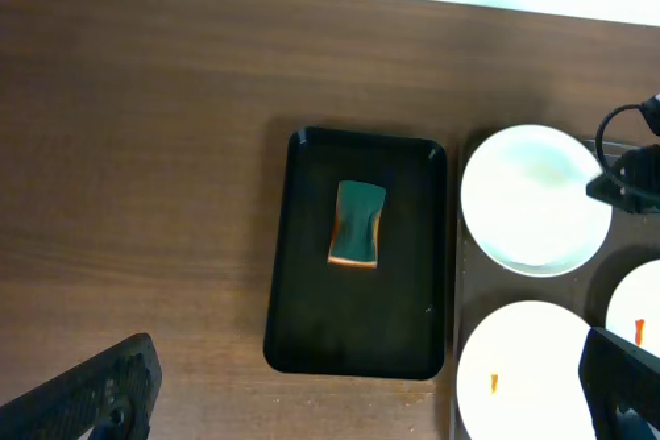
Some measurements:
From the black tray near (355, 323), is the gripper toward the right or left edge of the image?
right
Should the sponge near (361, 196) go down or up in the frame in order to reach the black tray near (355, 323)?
down
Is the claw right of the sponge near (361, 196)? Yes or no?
Yes
